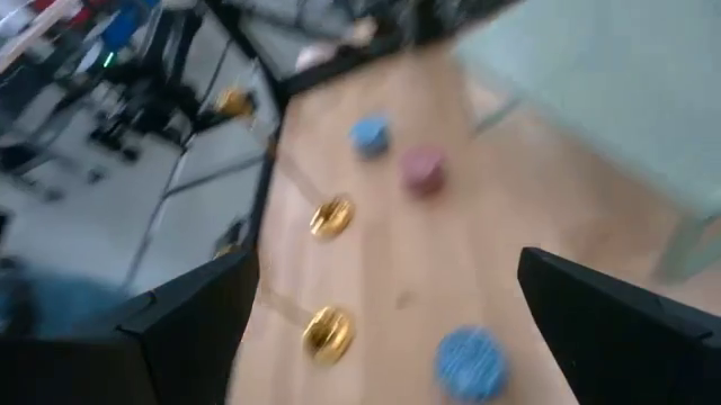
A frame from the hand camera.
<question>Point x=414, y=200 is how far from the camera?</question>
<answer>20.1 inches</answer>
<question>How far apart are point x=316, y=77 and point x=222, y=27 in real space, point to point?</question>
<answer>8.2 inches</answer>
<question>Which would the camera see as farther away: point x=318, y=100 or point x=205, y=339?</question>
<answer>Point x=318, y=100</answer>
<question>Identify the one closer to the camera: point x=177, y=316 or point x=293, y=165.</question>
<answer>Point x=177, y=316</answer>
